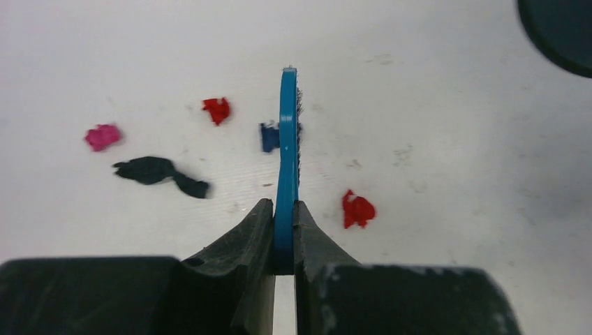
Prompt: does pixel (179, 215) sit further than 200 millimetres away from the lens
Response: Yes.

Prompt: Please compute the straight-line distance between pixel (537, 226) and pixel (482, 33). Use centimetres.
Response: The distance is about 28.7 centimetres.

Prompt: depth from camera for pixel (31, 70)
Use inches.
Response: It's about 17.2 inches away.

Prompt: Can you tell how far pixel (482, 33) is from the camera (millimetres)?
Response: 441 millimetres, roughly.

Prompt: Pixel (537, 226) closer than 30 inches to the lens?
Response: Yes.

